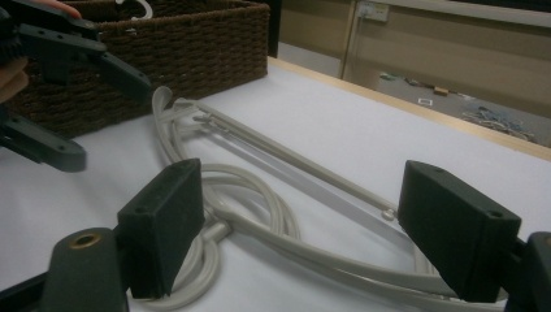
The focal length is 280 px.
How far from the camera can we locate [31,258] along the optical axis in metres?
0.211

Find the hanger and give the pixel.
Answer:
(293, 161)

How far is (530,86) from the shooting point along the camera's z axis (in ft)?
4.126

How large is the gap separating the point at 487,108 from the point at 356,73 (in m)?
0.988

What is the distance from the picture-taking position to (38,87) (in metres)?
0.300

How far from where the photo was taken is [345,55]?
1730 mm

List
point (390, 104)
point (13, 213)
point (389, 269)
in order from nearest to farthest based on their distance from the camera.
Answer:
point (389, 269)
point (13, 213)
point (390, 104)

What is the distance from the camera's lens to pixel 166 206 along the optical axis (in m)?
0.072

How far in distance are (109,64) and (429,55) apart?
161.8cm

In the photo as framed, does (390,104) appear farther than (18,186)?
Yes

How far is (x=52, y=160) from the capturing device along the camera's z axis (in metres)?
0.167

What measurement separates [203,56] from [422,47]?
142.2 cm

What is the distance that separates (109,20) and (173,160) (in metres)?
0.402

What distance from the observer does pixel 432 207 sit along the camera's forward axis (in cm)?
8.5

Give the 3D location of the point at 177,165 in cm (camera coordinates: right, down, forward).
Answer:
(-3.2, 0.3, 9.2)

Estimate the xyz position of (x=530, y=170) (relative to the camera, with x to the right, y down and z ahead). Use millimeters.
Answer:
(301, 16, 329)

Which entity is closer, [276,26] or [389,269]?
[389,269]

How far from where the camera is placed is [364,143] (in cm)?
36.3
